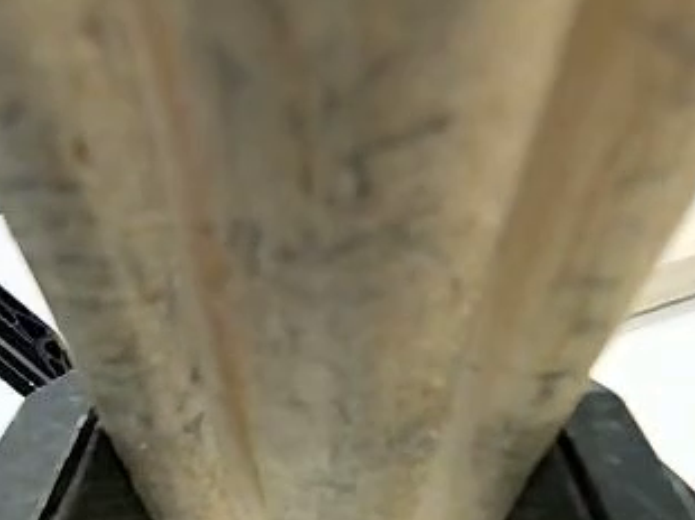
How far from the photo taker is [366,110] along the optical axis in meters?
0.041

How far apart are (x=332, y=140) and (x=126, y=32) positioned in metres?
0.013

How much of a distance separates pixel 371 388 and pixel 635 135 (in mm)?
26

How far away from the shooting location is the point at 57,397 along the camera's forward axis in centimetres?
6.9

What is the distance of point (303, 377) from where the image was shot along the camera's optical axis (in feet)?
0.176

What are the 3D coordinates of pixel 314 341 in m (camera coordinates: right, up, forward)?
(-0.003, -0.006, 0.052)

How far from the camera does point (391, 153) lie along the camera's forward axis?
43mm

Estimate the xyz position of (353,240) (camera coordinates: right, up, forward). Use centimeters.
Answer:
(0.0, 0.1, 4.7)

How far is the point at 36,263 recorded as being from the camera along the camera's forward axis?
5.0cm

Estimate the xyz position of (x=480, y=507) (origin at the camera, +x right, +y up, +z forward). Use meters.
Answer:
(0.014, -0.026, 0.069)

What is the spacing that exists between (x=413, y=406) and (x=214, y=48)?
3.2 cm

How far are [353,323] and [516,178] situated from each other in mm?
16

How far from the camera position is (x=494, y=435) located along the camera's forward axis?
61mm

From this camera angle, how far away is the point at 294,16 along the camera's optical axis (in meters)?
0.038

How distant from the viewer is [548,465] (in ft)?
0.213

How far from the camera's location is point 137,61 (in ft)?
0.135
